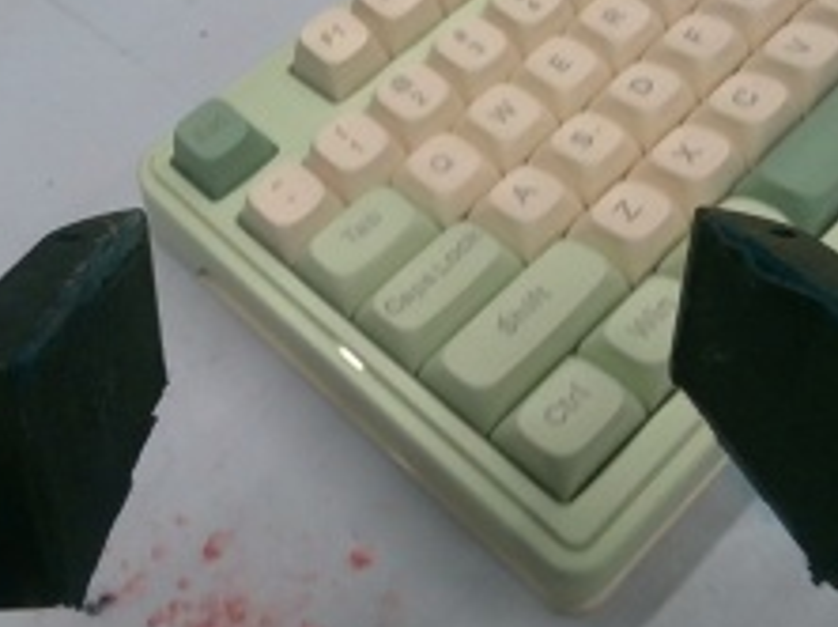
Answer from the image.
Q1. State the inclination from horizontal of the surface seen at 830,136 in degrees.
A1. 2

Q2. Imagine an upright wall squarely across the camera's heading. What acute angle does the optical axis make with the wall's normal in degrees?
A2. 56

